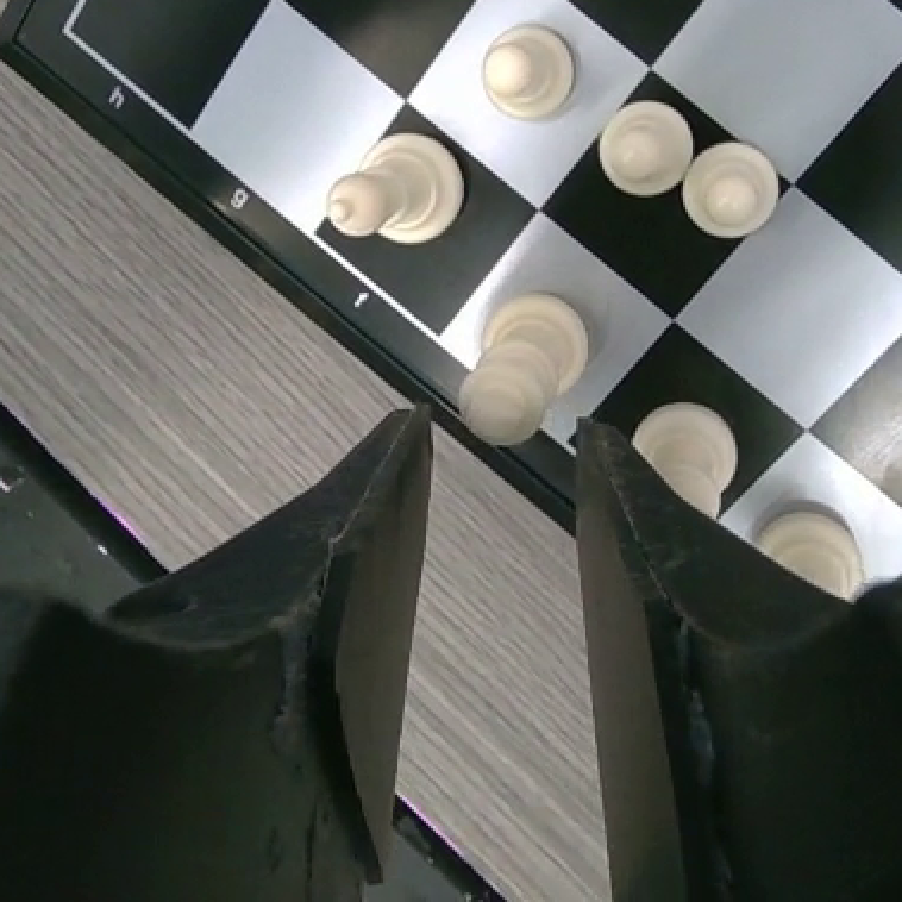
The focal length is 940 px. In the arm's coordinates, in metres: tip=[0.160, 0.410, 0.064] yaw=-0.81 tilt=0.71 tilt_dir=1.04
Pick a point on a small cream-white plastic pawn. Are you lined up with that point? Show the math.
Small cream-white plastic pawn: at (536, 343)
Going straight down, the gripper lands at: (497, 442)
Error right in the image ≈ 0.003 m
Error up in the image ≈ 0.013 m
Image right, in the arm's axes = (cos(yaw), sin(yaw)) = (cos(-0.81), sin(-0.81)) = (0.689, -0.724)
Image up, in the arm's axes = (-sin(yaw), cos(yaw)) = (0.724, 0.689)
Move = error right × image right + error up × image up = 0.003 × (0.689, -0.724) + 0.013 × (0.724, 0.689) = (0.011, 0.007) m
Target = tip + move = (0.160, 0.410) + (0.011, 0.007) = (0.171, 0.417) m
Distance to move = √(0.011² + 0.007²) = 0.013 m
Lined up (within 0.02 m)? 0.013 < 0.02, so yes
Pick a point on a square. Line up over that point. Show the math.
Square: at (788, 44)
Going straight down, the gripper lands at: (497, 442)
Error right in the image ≈ 0.044 m
Error up in the image ≈ 0.063 m
Image right, in the arm's axes = (cos(yaw), sin(yaw)) = (cos(-0.81), sin(-0.81)) = (0.689, -0.724)
Image up, in the arm's axes = (-sin(yaw), cos(yaw)) = (0.724, 0.689)
Move = error right × image right + error up × image up = 0.044 × (0.689, -0.724) + 0.063 × (0.724, 0.689) = (0.076, 0.012) m
Target = tip + move = (0.160, 0.410) + (0.076, 0.012) = (0.236, 0.422) m
Distance to move = √(0.076² + 0.012²) = 0.077 m
Already lined up (within 0.02 m)? 0.077 ≥ 0.02, so no
